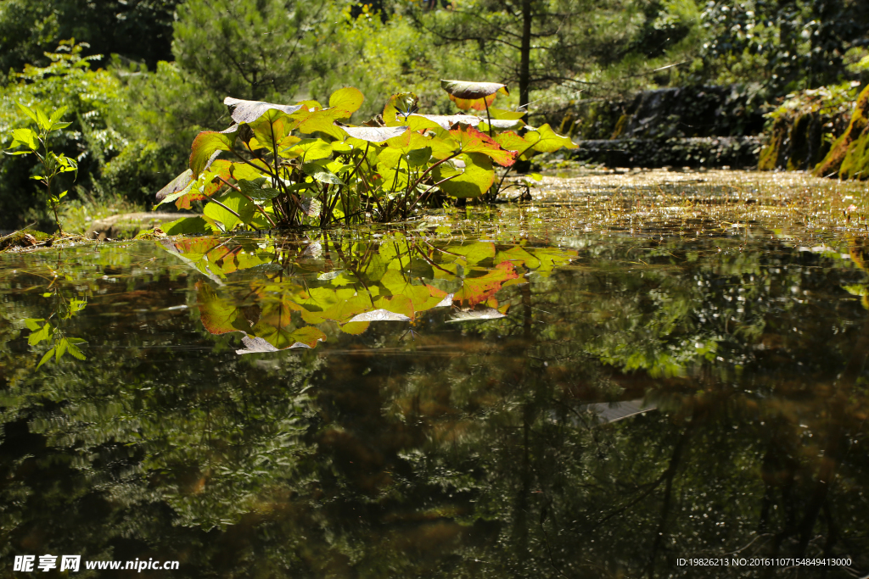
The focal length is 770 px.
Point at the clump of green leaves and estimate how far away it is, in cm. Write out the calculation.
Location: (349, 160)
Edges: (157, 195), (568, 140)
Size in pixels = √((568 − 157)² + (195 − 140)²) = 415 px
Real size ≈ 76.6 cm
Depth = focal length × real size / size in pixels = 770 × 76.6 / 415 = 142.1 cm
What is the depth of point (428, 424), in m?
0.60
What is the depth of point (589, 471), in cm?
55.6
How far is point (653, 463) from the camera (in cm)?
55.8
